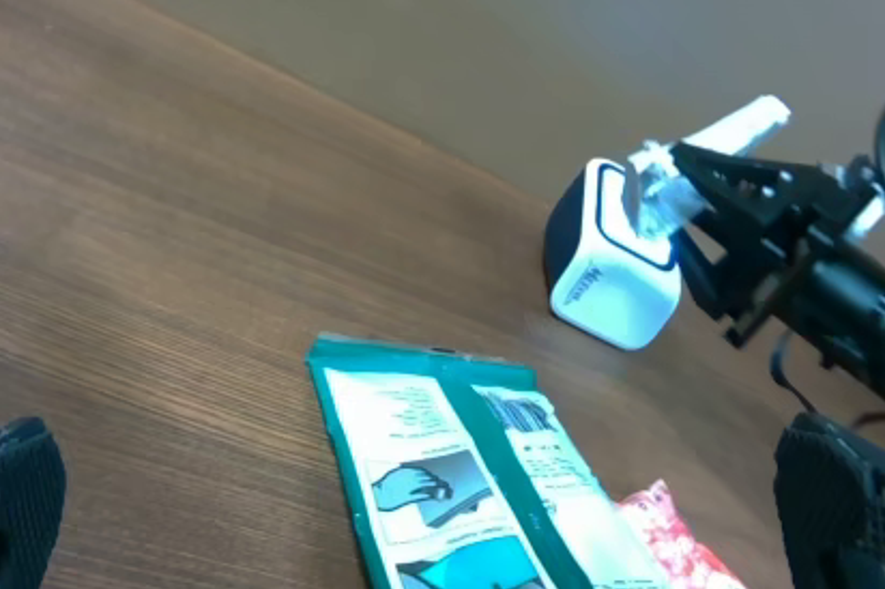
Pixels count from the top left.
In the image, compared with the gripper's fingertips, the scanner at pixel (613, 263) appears higher.
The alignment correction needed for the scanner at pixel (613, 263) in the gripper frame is 5.2 in to the right and 6.9 in down.
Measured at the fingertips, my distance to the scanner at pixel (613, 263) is 16.3 in.
